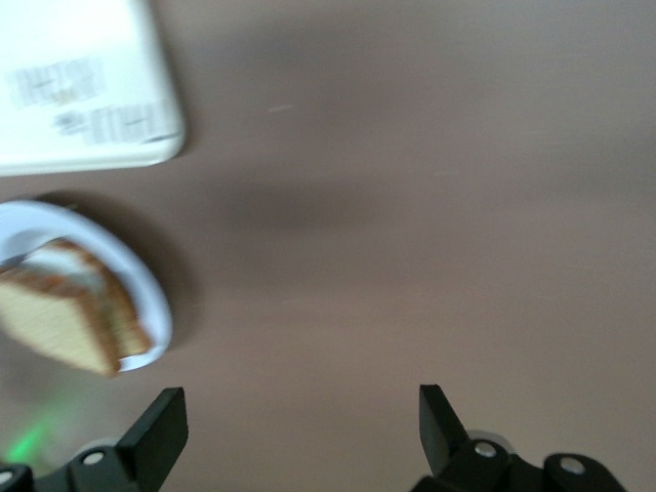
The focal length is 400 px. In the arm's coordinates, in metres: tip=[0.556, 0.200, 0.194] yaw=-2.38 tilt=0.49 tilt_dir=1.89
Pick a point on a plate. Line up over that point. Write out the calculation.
Plate: pixel (31, 224)
Spot straight below the gripper: (365, 201)
Gap right in the picture: about -0.319 m
Gap up in the picture: about -0.042 m
Picture right, in the arm's axes = (cos(yaw), sin(yaw)) = (cos(-2.38), sin(-2.38)) = (-0.724, -0.690)
Picture up, in the arm's axes = (-sin(yaw), cos(yaw)) = (0.690, -0.724)
Move = gap right * picture right + gap up * picture up = -0.319 * (-0.724, -0.690) + (-0.042) * (0.690, -0.724) = (0.202, 0.251) m
Target = tip + move = (0.556, 0.200) + (0.202, 0.251) = (0.758, 0.451) m
Length of the move = sqrt(0.202^2 + 0.251^2) = 0.322 m
Already lined up (within 0.02 m)? 0.322 >= 0.02, so no
